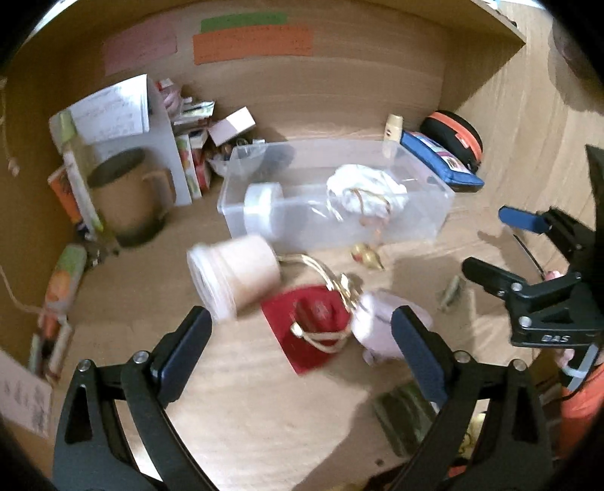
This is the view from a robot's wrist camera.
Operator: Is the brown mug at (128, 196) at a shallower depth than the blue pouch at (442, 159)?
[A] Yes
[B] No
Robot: A
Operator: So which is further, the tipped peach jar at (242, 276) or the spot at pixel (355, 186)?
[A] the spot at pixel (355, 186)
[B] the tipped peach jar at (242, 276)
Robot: A
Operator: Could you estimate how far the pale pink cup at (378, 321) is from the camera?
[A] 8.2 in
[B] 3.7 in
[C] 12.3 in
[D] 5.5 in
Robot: D
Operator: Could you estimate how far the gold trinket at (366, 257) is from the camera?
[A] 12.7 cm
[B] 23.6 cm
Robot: B
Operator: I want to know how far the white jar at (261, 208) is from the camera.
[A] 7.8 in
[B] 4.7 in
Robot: A
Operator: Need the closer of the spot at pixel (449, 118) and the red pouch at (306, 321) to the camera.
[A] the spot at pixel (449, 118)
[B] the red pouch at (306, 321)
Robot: B
